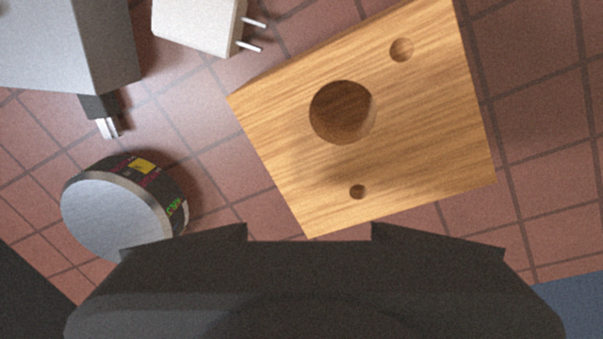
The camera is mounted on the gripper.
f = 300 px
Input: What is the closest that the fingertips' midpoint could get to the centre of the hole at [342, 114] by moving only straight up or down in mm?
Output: 46 millimetres
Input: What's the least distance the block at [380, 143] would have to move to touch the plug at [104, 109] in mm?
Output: 97 millimetres
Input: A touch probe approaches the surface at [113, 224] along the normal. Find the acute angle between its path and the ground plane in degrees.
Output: 90 degrees
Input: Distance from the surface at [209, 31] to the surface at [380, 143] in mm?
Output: 107 millimetres
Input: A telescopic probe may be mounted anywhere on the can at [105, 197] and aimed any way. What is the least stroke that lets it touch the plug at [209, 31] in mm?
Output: 93 millimetres
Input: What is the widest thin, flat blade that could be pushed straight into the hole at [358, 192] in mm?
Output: 10 millimetres
